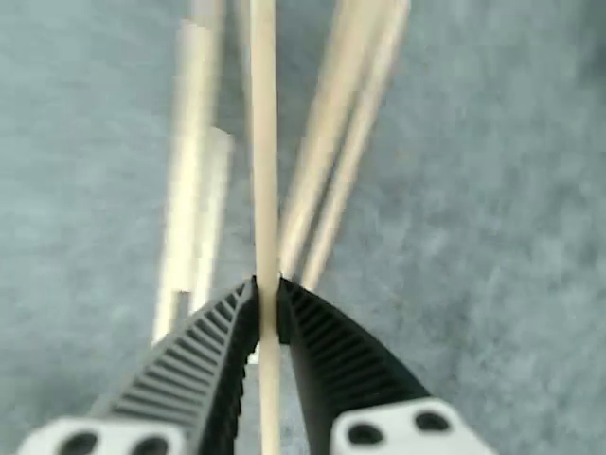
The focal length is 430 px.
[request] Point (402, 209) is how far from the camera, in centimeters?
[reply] About 19.6 centimeters
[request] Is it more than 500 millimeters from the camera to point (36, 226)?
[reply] No
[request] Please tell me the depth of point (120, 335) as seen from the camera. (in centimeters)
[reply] About 22.8 centimeters
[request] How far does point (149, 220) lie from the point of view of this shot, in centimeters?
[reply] About 21.7 centimeters
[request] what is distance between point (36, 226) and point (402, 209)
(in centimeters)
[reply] About 19.1 centimeters
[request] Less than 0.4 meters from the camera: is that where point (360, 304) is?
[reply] Yes
